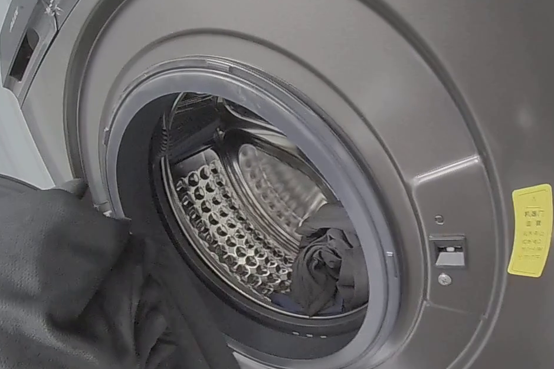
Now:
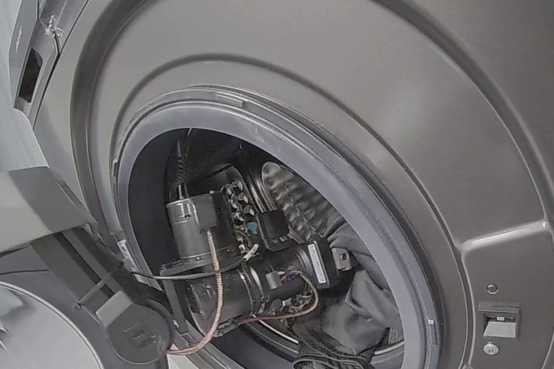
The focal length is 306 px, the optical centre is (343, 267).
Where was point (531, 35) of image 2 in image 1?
[454, 7]
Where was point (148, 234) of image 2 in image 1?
[131, 203]
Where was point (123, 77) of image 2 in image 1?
[119, 51]
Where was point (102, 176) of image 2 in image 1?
[90, 146]
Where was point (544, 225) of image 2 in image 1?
[476, 159]
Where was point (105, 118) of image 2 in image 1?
[98, 89]
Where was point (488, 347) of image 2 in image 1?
[442, 278]
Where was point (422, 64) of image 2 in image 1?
[372, 33]
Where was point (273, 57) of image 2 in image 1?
[256, 31]
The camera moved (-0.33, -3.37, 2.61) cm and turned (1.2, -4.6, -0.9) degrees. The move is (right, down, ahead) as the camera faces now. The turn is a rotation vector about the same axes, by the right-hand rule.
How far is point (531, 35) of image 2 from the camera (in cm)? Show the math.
In image 1: (454, 7)
Lens distortion: too large to triangulate
Depth ~ 7.3 cm
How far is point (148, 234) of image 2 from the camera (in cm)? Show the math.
In image 1: (131, 203)
Lens distortion: too large to triangulate
Depth ~ 28.9 cm
